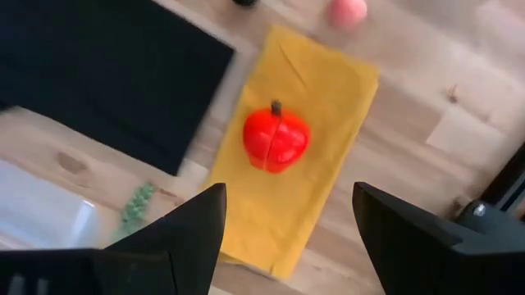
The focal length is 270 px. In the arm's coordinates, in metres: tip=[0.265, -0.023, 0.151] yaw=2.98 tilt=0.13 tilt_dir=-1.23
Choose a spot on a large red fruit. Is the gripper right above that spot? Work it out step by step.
Large red fruit: pixel (276, 137)
Where the gripper would land: (288, 136)
Error right in the picture ~ -0.010 m
Error up in the picture ~ -0.001 m
Picture right, in the arm's axes = (cos(yaw), sin(yaw)) = (cos(2.98), sin(2.98)) = (-0.987, 0.161)
Picture up, in the arm's axes = (-sin(yaw), cos(yaw)) = (-0.161, -0.987)
Move = error right * picture right + error up * picture up = -0.010 * (-0.987, 0.161) + (-0.001) * (-0.161, -0.987) = (0.010, -0.001) m
Target = tip + move = (0.265, -0.023) + (0.010, -0.001) = (0.275, -0.024) m
Length of the move = sqrt(0.010**2 + (-0.001)**2) = 0.010 m
Lined up (within 0.02 m)? 0.010 < 0.02, so yes
